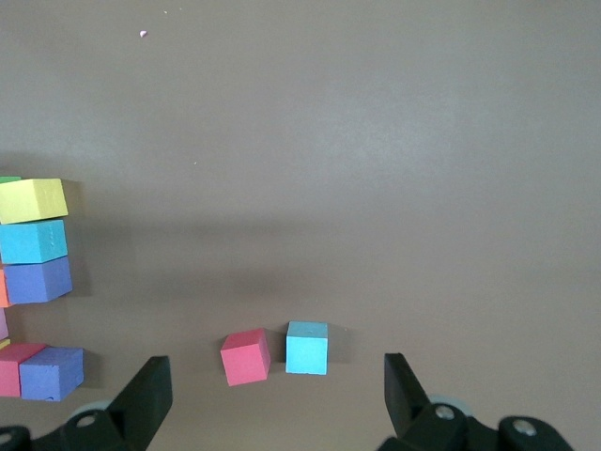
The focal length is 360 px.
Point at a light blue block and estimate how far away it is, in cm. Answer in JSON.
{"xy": [307, 337], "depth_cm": 54.1}
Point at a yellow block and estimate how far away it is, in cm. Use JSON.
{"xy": [34, 199], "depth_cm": 51.9}
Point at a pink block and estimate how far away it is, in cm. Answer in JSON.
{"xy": [245, 352], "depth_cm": 54.4}
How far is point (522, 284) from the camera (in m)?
0.570
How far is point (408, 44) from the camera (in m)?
0.525
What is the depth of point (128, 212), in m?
0.576
